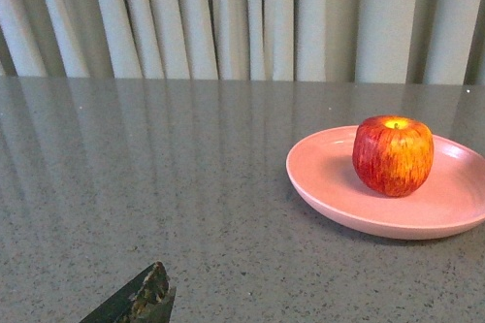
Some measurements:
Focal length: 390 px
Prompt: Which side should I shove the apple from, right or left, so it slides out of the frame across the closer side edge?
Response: Left.

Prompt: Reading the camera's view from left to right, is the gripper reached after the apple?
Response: No.

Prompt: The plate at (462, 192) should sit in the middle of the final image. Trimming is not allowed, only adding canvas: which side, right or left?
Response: Right.

